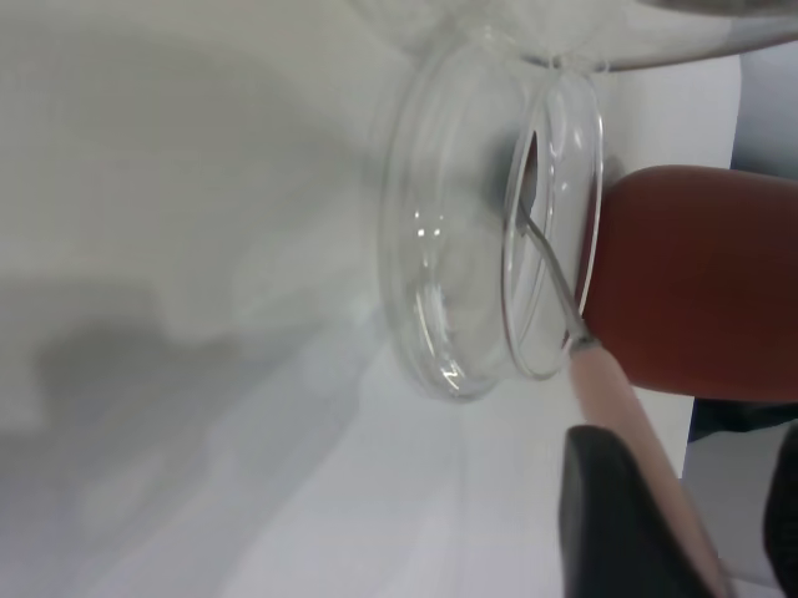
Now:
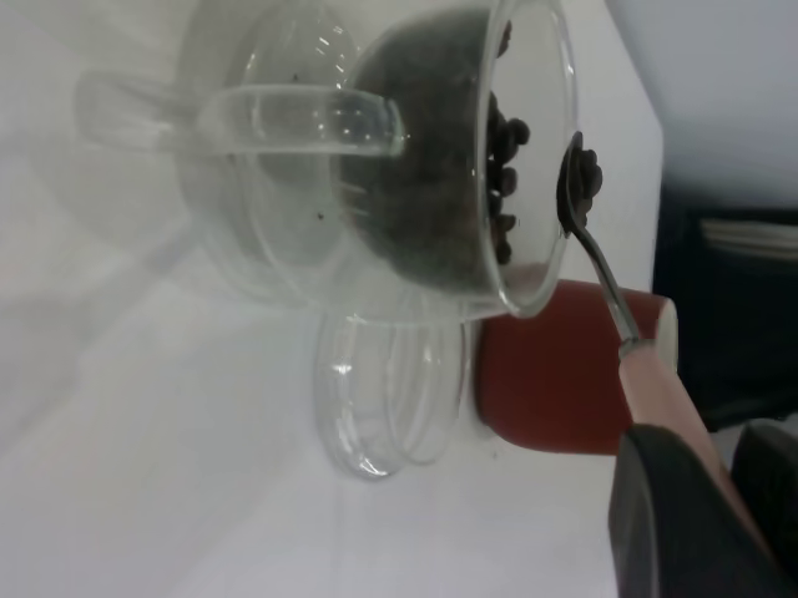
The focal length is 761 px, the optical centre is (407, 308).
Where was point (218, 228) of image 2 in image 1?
out of view
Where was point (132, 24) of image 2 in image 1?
out of view
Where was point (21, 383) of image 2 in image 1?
out of view
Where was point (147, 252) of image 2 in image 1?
out of view
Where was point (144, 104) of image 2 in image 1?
out of view
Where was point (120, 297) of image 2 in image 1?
out of view
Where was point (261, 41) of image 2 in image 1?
out of view
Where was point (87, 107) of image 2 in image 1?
out of view
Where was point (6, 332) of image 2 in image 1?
out of view
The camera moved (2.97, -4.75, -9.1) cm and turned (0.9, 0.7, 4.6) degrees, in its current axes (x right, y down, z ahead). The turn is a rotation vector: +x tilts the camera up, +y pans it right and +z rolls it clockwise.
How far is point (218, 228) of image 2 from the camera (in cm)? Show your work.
In image 1: out of view, so can't triangulate
Depth ≈ 21.9 cm
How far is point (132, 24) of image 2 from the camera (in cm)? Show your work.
In image 1: out of view, so can't triangulate
Depth ≈ 18.7 cm
